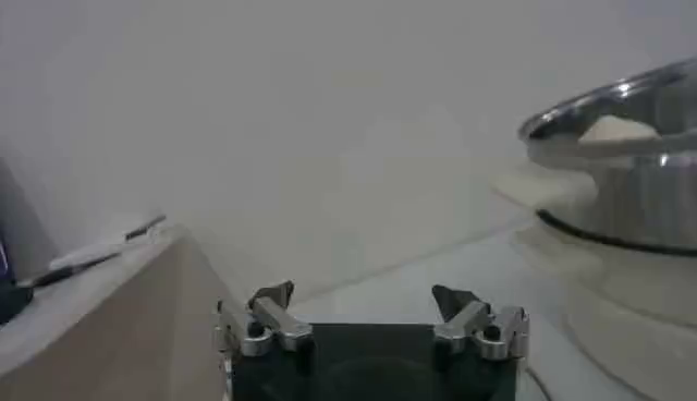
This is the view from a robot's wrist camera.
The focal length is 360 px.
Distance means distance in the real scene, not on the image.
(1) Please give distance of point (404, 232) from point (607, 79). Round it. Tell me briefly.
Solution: Straight line: 43 centimetres.
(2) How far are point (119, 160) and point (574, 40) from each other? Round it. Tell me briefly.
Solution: Close to 76 centimetres.
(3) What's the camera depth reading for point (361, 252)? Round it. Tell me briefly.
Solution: Depth: 64 centimetres.
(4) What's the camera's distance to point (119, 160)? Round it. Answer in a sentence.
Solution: I'd estimate 58 centimetres.
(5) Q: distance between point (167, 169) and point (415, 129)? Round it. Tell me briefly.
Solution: Somewhere around 41 centimetres.
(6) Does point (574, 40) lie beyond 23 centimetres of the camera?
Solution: Yes.
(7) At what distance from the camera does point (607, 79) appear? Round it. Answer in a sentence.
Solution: The depth is 60 centimetres.
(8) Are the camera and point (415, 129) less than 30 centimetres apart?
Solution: No.
